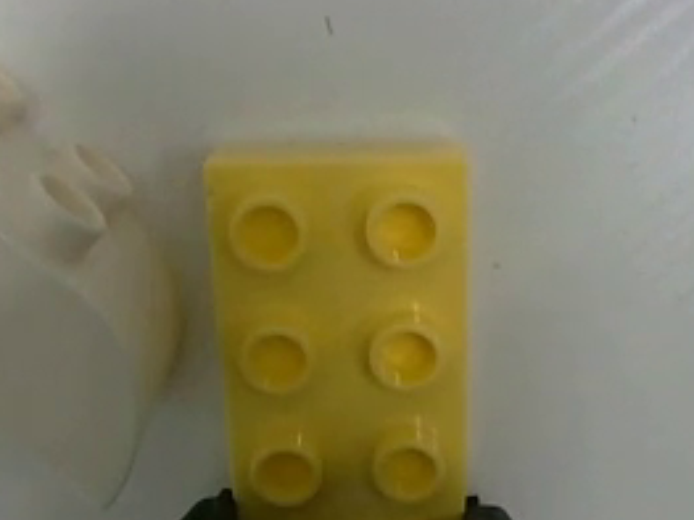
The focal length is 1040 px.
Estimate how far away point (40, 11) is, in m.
0.121
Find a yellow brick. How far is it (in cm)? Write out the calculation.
Location: (336, 244)
Edge pixels: (233, 463), (465, 463)
Span in the image = 465 − 233 = 232 px
True span ≈ 3.0 cm
Distance = focal length × true span / span in the image = 1040 × 3.0 / 232 = 13.4 cm
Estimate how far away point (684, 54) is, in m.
0.126
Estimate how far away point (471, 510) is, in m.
0.139
